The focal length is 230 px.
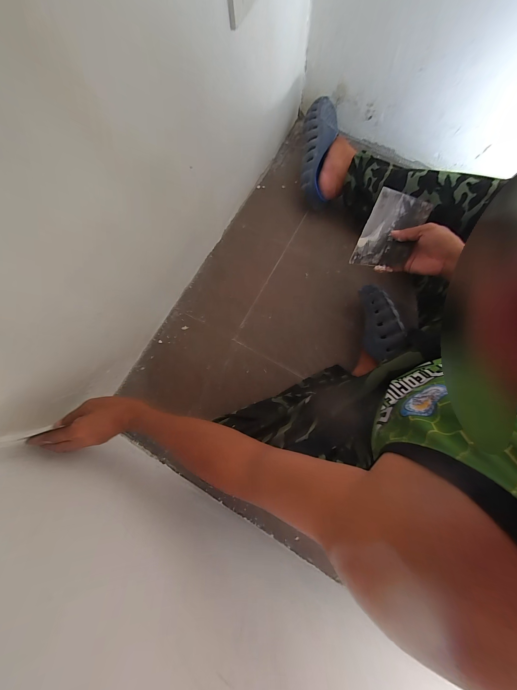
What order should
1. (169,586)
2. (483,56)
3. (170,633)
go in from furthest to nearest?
1. (483,56)
2. (169,586)
3. (170,633)

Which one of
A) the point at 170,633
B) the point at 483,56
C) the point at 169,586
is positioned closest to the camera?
the point at 170,633

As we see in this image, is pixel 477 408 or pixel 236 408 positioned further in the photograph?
pixel 236 408

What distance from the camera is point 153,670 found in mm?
260

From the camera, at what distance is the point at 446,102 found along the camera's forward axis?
0.564 metres

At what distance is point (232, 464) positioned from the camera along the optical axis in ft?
1.110

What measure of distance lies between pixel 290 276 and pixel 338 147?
0.338 m

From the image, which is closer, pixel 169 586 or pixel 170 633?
pixel 170 633

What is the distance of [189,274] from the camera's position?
665 mm

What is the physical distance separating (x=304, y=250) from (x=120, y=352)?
1.772 feet

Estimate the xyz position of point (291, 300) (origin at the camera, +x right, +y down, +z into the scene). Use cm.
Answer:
(8.9, -12.3, 64.4)

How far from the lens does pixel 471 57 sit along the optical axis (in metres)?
0.500

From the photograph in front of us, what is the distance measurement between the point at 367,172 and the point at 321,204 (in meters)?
0.121

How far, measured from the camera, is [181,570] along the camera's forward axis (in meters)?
0.380

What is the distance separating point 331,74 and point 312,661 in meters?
1.300

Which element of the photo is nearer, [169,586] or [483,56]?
[169,586]

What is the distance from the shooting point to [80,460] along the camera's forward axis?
44.2 cm

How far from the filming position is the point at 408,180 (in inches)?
20.47

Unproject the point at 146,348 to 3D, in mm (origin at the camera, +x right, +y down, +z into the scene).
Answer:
(-300, 8, 628)

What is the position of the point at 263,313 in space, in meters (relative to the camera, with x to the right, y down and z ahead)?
(0.013, -0.084, 0.628)

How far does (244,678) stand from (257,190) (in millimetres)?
954

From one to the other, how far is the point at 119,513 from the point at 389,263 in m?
0.683

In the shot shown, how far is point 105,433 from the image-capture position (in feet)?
1.327
